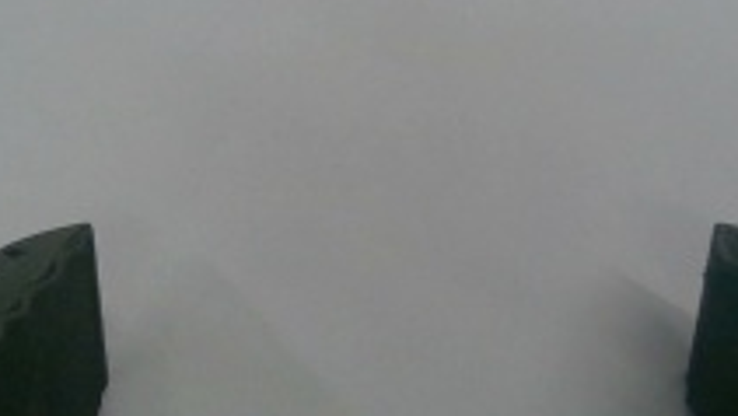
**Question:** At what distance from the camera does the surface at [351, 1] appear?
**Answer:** 0.133 m.

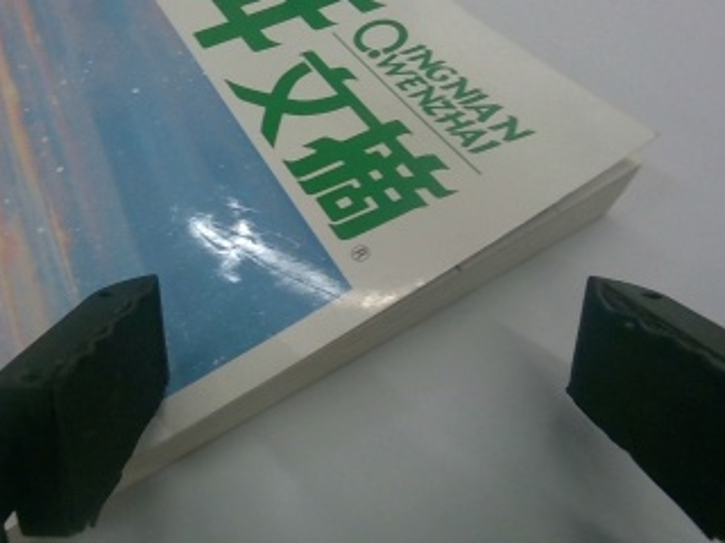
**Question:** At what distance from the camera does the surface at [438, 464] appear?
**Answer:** 0.104 m.

